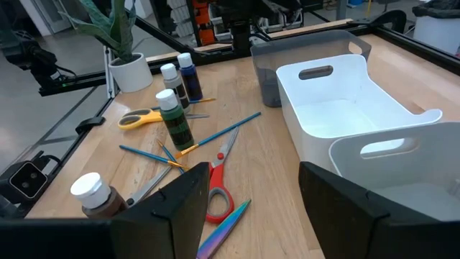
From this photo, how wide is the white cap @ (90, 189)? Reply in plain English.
The white cap @ (90, 189) is roughly 3.2 cm across.
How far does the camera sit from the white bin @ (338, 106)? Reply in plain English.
The white bin @ (338, 106) appears at a camera distance of 39.6 cm.
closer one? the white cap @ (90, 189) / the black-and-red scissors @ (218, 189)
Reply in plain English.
Between the white cap @ (90, 189) and the black-and-red scissors @ (218, 189), the one more in the foreground is the white cap.
